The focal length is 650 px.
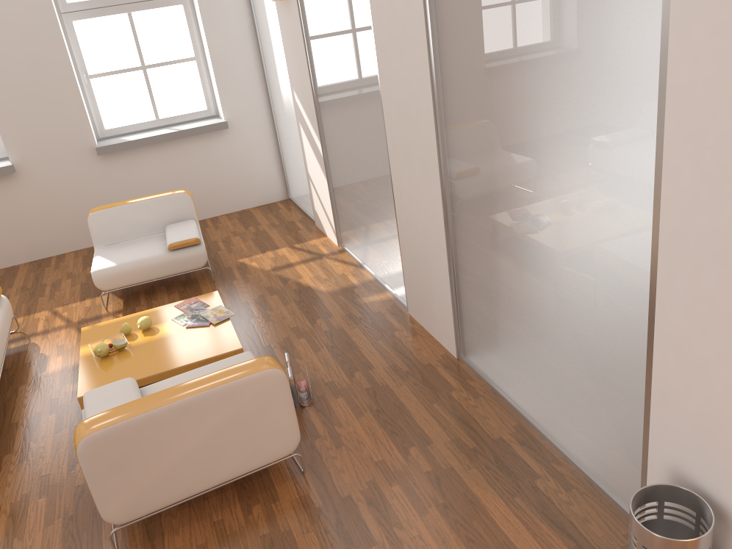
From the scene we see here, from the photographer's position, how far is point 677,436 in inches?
87.8

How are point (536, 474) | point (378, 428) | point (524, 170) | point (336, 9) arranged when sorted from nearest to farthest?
point (524, 170) < point (536, 474) < point (378, 428) < point (336, 9)

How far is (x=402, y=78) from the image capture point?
3.57 m

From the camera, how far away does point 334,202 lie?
5.66 metres

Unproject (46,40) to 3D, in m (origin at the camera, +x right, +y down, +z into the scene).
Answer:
(-2.98, -2.19, 6.08)

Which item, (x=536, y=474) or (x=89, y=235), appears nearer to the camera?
(x=536, y=474)

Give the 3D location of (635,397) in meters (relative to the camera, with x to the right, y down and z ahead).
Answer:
(1.00, 0.46, 2.42)

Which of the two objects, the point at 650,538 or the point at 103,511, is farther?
the point at 103,511

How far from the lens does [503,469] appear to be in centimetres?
302

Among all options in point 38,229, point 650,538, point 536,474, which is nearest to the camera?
point 650,538

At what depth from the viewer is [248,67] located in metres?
6.82

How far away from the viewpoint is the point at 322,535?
2806mm

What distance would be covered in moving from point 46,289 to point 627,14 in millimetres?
5471

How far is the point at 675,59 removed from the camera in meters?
1.81

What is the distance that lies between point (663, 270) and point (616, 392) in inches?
25.6

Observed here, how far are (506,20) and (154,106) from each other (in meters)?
5.26

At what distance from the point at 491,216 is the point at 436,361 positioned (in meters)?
1.17

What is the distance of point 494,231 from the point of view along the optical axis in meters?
3.10

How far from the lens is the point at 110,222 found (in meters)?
5.66

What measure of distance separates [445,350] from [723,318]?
7.30 ft

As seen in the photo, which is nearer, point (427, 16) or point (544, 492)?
point (544, 492)

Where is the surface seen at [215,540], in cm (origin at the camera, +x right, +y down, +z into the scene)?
(-66, 117, 286)

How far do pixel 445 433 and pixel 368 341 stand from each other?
1096mm
